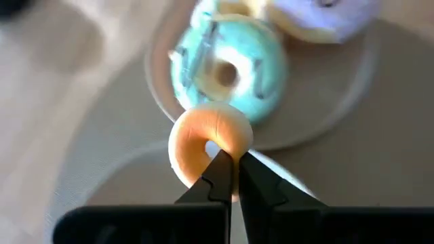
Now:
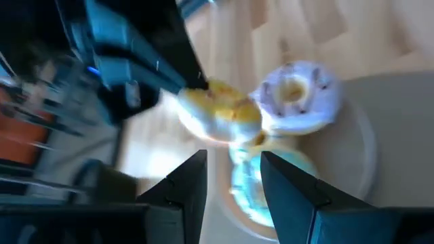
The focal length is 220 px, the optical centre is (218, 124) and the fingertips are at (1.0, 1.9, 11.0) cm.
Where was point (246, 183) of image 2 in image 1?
[198, 51]
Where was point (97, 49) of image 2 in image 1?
out of view
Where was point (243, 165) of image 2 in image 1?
[208, 25]
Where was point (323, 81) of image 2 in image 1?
out of view
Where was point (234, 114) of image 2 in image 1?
out of view
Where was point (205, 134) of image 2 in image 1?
out of view
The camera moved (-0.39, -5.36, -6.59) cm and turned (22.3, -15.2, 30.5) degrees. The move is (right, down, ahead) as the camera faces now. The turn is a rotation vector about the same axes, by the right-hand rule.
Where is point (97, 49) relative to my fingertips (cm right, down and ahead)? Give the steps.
Match in image 1: out of view, so can't triangulate
Estimated depth ≈ 14.7 cm
Right of the camera = (x - centre x) · depth / focal length = (97 - 218) · 14.7 / 220 = -8.1 cm
Down from the camera = (y - centre y) · depth / focal length = (49 - 124) · 14.7 / 220 = -5.0 cm
From the fingertips = (right, down, depth) - fingertips = (-8.1, -5.0, 14.7) - (1.0, 1.9, 11.0) = (-9.1, -6.9, 3.7) cm
Between the fingers? no
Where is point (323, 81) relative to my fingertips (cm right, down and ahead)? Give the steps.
Match in image 1: out of view, so can't triangulate
Estimated depth ≈ 21.2 cm
Right of the camera = (x - centre x) · depth / focal length = (323 - 218) · 21.2 / 220 = 10.1 cm
Down from the camera = (y - centre y) · depth / focal length = (81 - 124) · 21.2 / 220 = -4.1 cm
From the fingertips = (right, down, depth) - fingertips = (10.1, -4.1, 21.2) - (1.0, 1.9, 11.0) = (9.1, -6.0, 10.2) cm
Between the fingers? no
